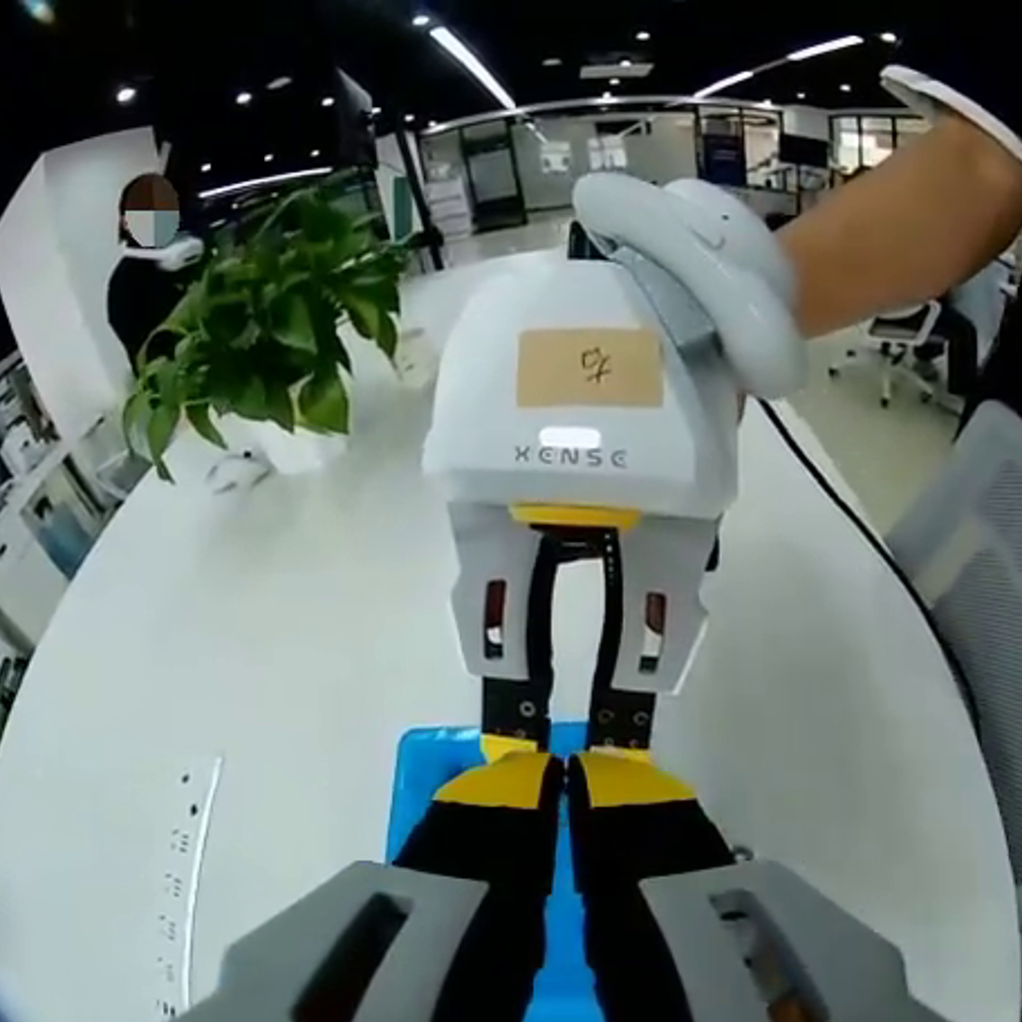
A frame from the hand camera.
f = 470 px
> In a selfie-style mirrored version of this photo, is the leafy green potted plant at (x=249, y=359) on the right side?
yes
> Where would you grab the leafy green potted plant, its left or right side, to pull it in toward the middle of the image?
right
